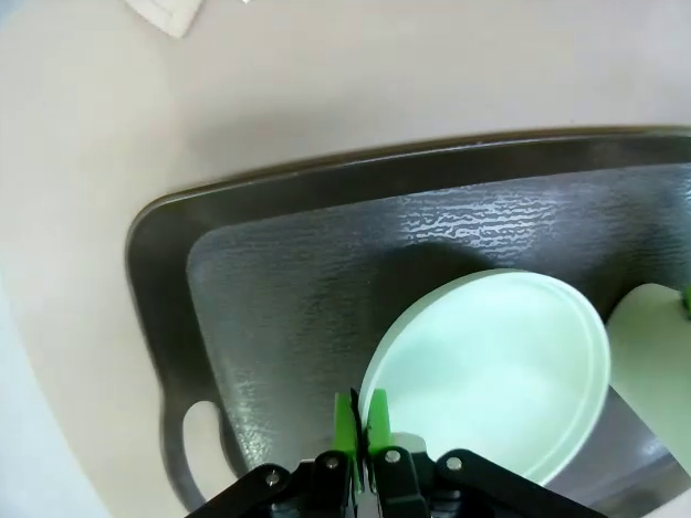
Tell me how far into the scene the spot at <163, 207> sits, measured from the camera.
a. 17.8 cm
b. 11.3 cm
a
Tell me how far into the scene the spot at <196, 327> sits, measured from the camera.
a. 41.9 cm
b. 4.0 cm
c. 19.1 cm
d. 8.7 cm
c
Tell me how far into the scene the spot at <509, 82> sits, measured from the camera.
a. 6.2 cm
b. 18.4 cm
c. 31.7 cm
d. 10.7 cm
b
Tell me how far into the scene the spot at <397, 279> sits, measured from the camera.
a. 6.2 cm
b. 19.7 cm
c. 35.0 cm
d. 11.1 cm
b
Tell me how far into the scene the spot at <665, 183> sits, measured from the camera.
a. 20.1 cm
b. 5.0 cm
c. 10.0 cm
a
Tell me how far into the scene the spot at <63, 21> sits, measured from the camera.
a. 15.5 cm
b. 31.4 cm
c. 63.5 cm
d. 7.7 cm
a
